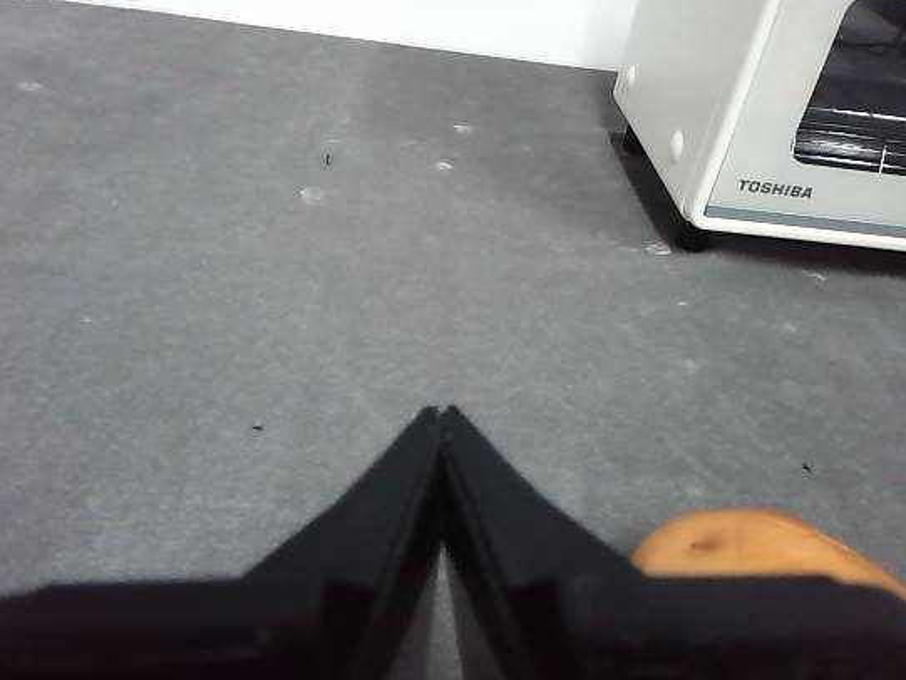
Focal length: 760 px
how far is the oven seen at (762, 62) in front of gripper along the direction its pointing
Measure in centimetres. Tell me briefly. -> Approximately 28 centimetres.
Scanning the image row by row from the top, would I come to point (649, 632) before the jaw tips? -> No.
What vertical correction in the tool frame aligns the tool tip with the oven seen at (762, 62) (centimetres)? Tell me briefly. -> Offset is 4 centimetres up.
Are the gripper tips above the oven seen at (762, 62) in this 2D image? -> No.
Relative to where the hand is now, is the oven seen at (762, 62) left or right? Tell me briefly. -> Should be right.
